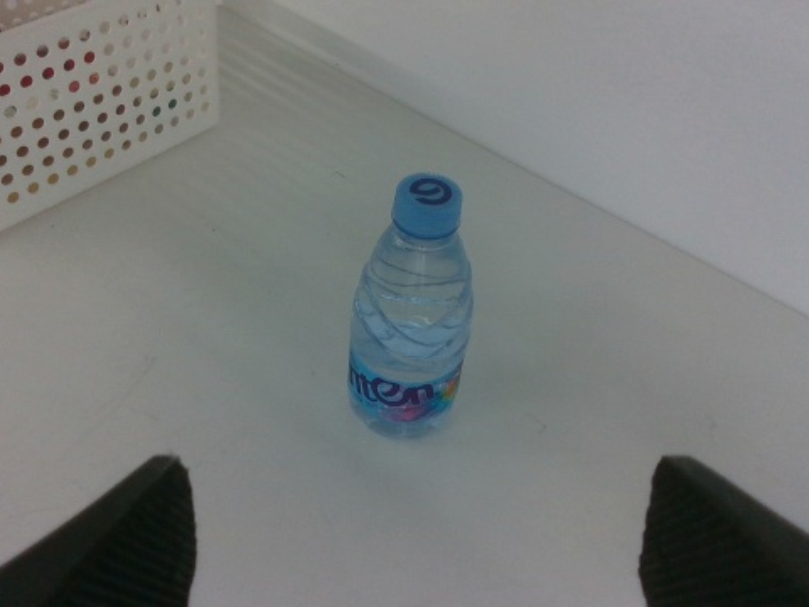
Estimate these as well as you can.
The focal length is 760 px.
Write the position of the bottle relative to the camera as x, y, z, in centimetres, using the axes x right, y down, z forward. [1.5, 0.1, 36.1]
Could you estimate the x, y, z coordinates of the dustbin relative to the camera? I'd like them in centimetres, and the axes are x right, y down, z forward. [-22.6, -12.8, 49.0]
